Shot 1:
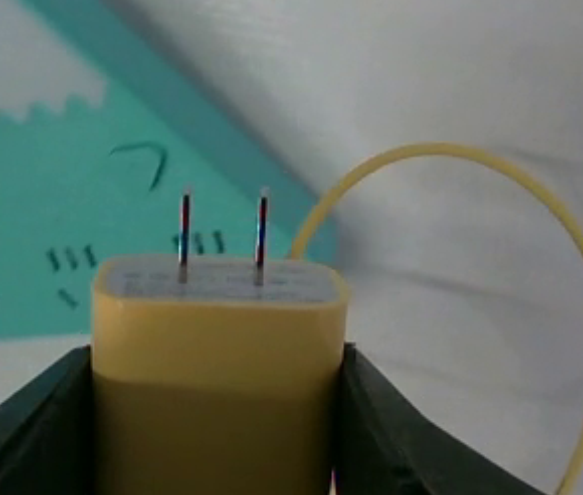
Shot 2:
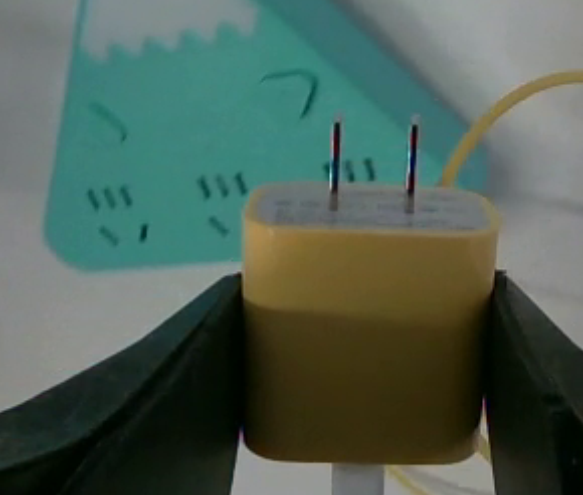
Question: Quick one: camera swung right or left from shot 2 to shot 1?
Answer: Right.

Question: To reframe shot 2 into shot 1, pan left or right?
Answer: Right.

